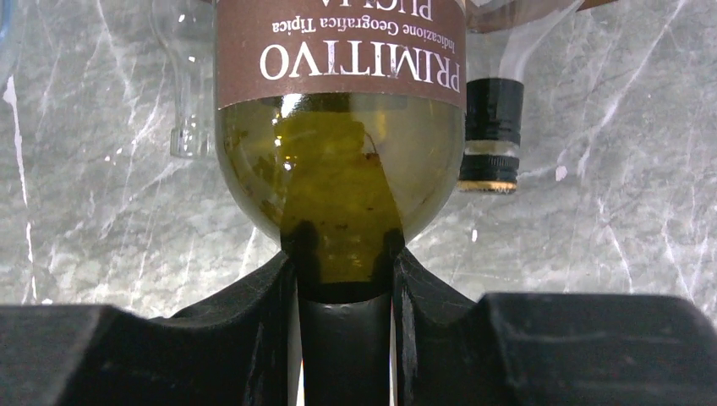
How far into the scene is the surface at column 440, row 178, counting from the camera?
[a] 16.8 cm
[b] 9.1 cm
b
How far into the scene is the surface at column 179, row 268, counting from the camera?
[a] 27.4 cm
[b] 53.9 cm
a
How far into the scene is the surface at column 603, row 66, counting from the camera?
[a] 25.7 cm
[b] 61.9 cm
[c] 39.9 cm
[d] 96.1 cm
a
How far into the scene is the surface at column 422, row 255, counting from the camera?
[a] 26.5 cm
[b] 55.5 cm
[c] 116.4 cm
a
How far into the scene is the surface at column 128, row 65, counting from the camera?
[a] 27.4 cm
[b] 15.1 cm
a
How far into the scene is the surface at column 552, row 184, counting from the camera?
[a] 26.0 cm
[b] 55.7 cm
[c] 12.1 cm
a
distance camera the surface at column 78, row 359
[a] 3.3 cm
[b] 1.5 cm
a
